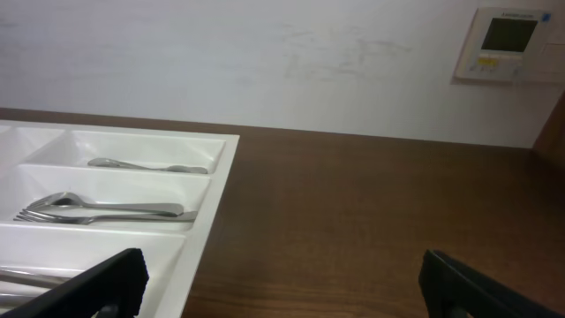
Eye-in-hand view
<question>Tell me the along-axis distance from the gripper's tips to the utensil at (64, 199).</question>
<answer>22.3 centimeters</answer>
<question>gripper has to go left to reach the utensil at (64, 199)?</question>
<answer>yes</answer>
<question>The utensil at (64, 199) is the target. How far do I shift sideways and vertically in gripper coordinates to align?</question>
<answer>26.7 centimeters left and 12.0 centimeters down</answer>
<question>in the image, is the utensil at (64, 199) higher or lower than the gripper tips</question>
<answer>higher</answer>
